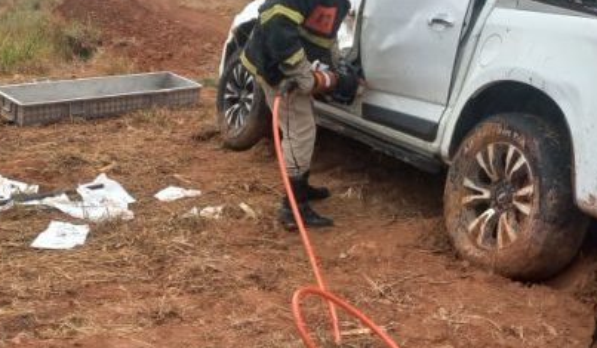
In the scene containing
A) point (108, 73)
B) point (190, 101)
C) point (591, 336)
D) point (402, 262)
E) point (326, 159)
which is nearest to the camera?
point (591, 336)

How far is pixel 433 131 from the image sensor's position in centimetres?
497

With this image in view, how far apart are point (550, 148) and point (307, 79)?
5.18ft

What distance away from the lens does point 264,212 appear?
5.66 m

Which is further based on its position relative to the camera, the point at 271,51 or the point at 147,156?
the point at 147,156

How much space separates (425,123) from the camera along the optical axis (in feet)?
16.5

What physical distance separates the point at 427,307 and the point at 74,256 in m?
1.93

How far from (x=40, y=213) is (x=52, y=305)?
148 centimetres

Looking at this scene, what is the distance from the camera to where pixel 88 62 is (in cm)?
1287

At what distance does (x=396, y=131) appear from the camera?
17.3 feet

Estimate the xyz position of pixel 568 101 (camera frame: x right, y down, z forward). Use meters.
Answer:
(1.24, -0.33, 4.06)

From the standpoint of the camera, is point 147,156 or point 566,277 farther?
point 147,156

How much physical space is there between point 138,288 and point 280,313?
0.77 metres

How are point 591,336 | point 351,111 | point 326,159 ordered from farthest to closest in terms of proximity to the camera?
point 326,159
point 351,111
point 591,336

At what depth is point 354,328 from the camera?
395 cm

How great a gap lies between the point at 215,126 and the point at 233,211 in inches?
95.5

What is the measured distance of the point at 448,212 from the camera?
15.6 feet

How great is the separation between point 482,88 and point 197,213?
1967mm

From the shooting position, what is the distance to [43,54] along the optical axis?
12.4 m

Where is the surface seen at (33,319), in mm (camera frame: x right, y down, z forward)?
(-1207, 660, 3887)

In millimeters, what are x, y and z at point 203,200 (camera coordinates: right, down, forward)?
(-650, 182, 5896)

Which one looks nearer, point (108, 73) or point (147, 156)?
point (147, 156)

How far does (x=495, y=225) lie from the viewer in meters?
4.47
